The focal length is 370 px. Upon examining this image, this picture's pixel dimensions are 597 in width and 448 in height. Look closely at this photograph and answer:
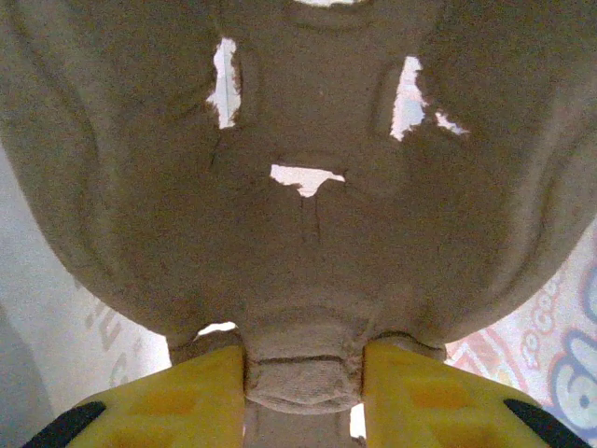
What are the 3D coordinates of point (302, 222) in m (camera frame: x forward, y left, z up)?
(0.101, -0.001, 0.001)

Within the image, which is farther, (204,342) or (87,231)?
(204,342)

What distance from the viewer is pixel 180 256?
0.092 metres

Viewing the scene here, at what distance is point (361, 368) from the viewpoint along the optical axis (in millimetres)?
87

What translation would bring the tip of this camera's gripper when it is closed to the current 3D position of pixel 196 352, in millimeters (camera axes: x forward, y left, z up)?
(1, 28, 2)

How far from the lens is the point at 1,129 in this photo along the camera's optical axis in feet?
0.192

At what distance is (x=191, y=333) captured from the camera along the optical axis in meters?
0.095

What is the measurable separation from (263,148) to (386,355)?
0.067 metres

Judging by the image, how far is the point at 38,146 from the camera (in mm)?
63

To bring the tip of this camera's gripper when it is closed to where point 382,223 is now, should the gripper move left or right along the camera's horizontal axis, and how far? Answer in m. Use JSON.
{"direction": "right", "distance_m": 0.023}

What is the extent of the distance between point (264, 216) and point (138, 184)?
0.035m

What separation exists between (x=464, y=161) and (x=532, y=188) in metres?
0.019

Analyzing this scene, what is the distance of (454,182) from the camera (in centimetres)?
9.2

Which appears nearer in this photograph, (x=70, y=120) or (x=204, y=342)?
(x=70, y=120)

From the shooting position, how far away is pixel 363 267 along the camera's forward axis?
0.095 m

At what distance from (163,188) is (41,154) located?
2.8 cm

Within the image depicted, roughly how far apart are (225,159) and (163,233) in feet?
0.095

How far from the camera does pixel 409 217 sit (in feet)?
0.334

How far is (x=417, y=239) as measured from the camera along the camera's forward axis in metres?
0.099

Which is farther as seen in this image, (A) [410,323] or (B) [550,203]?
(A) [410,323]

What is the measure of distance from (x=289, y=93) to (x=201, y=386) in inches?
3.11

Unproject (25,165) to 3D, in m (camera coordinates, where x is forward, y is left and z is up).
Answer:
(0.062, 0.047, 0.010)

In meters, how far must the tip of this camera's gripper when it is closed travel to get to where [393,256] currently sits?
0.036

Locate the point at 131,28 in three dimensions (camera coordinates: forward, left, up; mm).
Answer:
(67, 31, 36)
